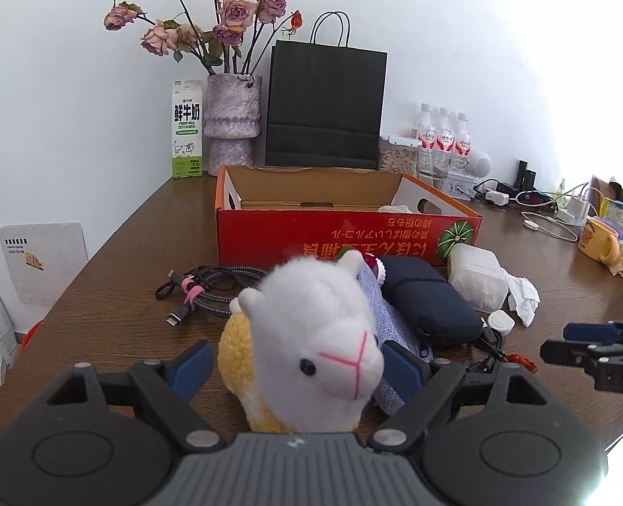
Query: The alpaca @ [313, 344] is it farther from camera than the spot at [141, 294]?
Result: no
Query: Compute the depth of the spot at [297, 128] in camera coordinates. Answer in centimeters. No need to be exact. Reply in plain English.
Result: The distance between the lens and the spot at [297, 128] is 68 cm.
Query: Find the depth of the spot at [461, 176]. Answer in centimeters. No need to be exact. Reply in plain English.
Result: The spot at [461, 176] appears at a camera distance of 74 cm.
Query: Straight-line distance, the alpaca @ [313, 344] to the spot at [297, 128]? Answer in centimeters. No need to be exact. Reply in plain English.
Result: The estimated distance from the spot at [297, 128] to the alpaca @ [313, 344] is 65 cm.
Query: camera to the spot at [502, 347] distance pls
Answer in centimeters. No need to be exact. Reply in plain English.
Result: From the viewpoint of this photo, the spot at [502, 347] is 25 cm away.
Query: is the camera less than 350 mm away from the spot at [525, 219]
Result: no
